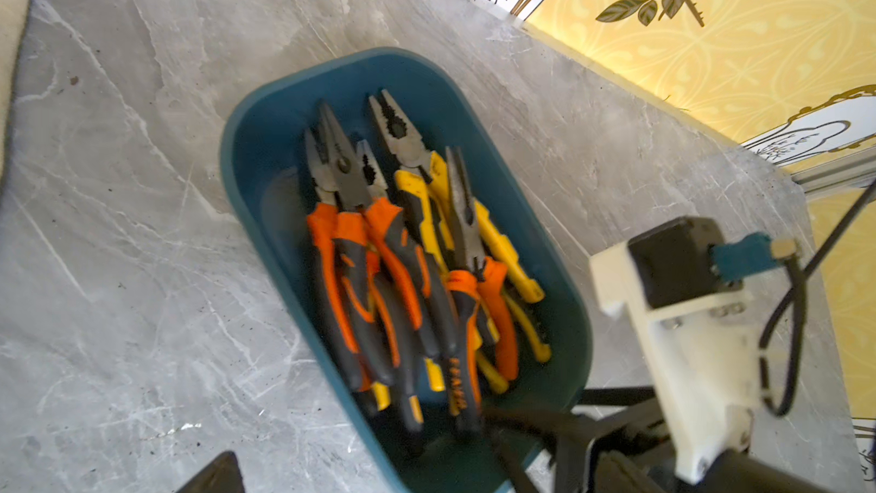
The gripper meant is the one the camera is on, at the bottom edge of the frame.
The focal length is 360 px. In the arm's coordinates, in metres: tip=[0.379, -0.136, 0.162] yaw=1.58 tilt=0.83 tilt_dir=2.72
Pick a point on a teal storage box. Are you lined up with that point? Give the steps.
Teal storage box: pixel (449, 471)
Where the gripper would land if lowered vertically: (314, 415)
Gap right in the image: about 0.070 m
Gap up in the image: about -0.027 m
Image right, in the arm's axes = (cos(yaw), sin(yaw)) = (cos(1.58), sin(1.58)) = (-0.009, 1.000)
Image up, in the arm's axes = (-sin(yaw), cos(yaw)) = (-1.000, -0.009)
Move = gap right * image right + gap up * image up = 0.070 * (-0.009, 1.000) + (-0.027) * (-1.000, -0.009) = (0.026, 0.070) m
New position = tip + move = (0.379, -0.136) + (0.026, 0.070) = (0.405, -0.066) m
Length of the move = sqrt(0.026^2 + 0.070^2) = 0.075 m
Lined up (within 0.02 m)? 0.075 >= 0.02, so no
